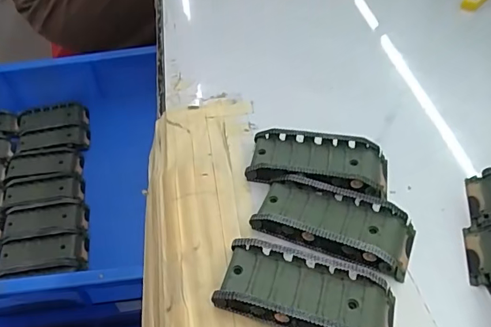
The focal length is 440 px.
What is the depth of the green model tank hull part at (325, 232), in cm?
28.4
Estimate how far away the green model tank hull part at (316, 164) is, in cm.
31.8
